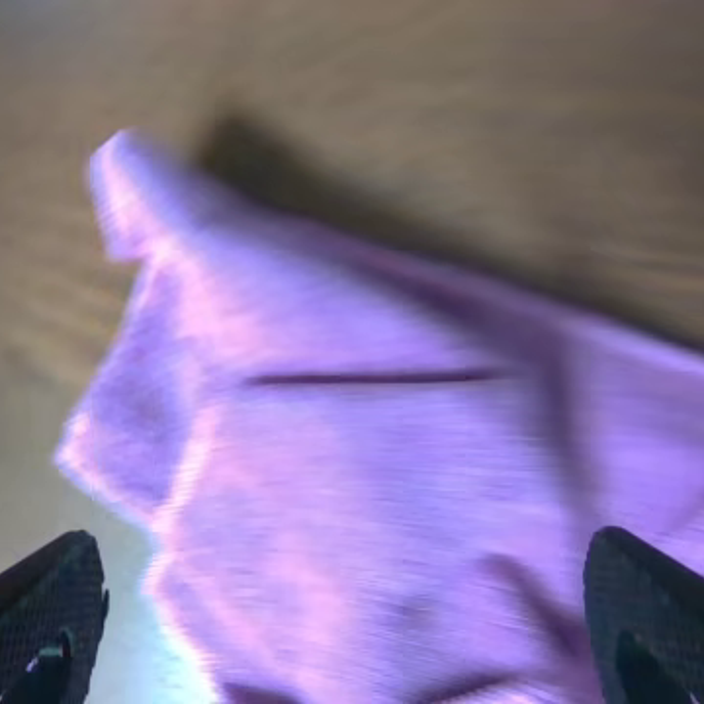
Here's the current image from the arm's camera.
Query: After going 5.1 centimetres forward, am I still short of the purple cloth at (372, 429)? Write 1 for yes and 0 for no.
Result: 1
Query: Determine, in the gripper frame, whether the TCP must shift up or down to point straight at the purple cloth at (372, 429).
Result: down
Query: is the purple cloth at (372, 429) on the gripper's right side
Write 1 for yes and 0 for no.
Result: 1
